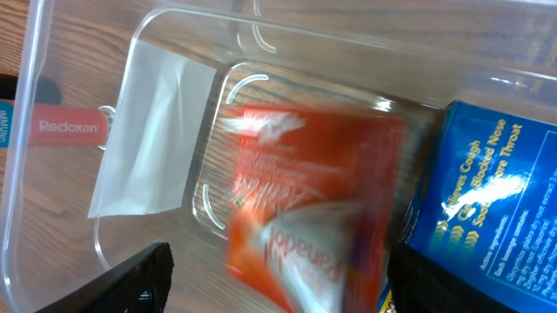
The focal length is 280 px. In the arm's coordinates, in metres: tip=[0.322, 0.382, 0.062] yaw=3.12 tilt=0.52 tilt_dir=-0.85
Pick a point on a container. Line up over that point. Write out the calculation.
Container: pixel (399, 56)
Spot straight below the gripper: (321, 210)
Offset right in the image ≈ 0.039 m
Offset up in the image ≈ 0.083 m
Image right, in the arm's axes = (cos(yaw), sin(yaw)) = (cos(3.12), sin(3.12)) = (-1.000, 0.022)
Image up, in the arm's axes = (-sin(yaw), cos(yaw)) = (-0.022, -1.000)
Move = offset right × image right + offset up × image up = 0.039 × (-1.000, 0.022) + 0.083 × (-0.022, -1.000) = (-0.041, -0.082) m
New position = tip + move = (0.322, 0.382) + (-0.041, -0.082) = (0.281, 0.300) m
Distance to move = √((-0.041)² + (-0.082)²) = 0.092 m
Lined up already (within 0.02 m)? 0.092 ≥ 0.02, so no
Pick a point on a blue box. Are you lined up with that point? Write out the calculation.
Blue box: pixel (480, 224)
Spot straight below the gripper: (321, 210)
Offset right in the image ≈ 0.066 m
Offset up in the image ≈ 0.010 m (as if seen from straight overhead; perspective puts the point's pixel below the landing spot)
Image right, in the arm's axes = (cos(yaw), sin(yaw)) = (cos(3.12), sin(3.12)) = (-1.000, 0.022)
Image up, in the arm's axes = (-sin(yaw), cos(yaw)) = (-0.022, -1.000)
Move = offset right × image right + offset up × image up = 0.066 × (-1.000, 0.022) + 0.010 × (-0.022, -1.000) = (-0.066, -0.009) m
New position = tip + move = (0.322, 0.382) + (-0.066, -0.009) = (0.256, 0.373) m
Distance to move = √((-0.066)² + (-0.009)²) = 0.067 m
Lined up (within 0.02 m)? 0.067 ≥ 0.02, so no
